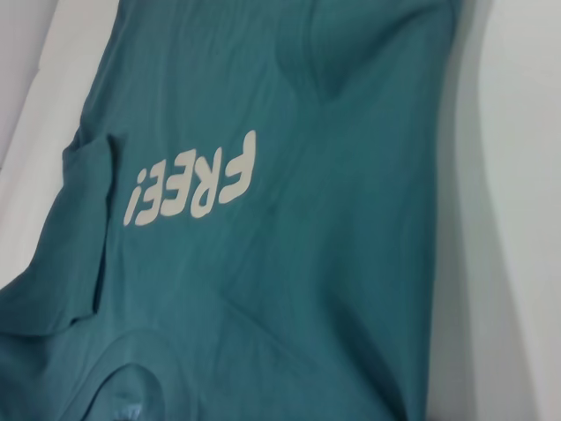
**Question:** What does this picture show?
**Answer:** It shows a teal garment with pale printed lettering, lying on a light-coloured surface.

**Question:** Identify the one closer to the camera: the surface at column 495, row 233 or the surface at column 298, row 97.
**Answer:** surface at column 495, row 233

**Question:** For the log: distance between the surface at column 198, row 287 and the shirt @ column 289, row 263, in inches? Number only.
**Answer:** 3.3

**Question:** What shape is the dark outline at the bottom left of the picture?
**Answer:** A curved arc

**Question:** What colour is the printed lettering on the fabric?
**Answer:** The lettering is off-white.

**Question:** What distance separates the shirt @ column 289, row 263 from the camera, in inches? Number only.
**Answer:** 11.5

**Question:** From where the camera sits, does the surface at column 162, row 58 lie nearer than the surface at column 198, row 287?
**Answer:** No.

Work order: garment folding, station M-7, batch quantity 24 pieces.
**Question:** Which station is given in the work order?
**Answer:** Station M-7

